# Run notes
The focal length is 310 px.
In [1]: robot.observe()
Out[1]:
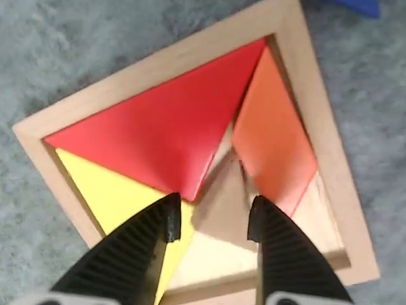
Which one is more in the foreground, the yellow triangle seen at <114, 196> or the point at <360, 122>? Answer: point at <360, 122>
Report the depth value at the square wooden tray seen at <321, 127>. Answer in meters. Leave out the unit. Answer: 0.110
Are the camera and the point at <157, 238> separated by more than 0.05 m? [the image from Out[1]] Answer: yep
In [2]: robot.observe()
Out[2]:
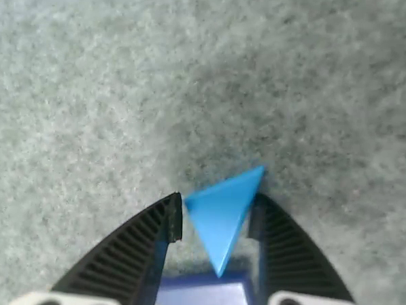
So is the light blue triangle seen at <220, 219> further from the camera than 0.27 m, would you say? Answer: nope
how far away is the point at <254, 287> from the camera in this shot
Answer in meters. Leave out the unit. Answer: 0.128
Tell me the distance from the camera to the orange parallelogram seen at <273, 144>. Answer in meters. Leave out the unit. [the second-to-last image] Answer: 0.113
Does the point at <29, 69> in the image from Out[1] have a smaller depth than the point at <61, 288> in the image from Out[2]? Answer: nope
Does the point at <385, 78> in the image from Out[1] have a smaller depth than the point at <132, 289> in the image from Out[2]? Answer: nope
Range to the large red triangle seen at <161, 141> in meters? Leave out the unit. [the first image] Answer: 0.120
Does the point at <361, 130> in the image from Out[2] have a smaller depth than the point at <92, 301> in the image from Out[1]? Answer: nope
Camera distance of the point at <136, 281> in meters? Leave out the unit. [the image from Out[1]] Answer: 0.084
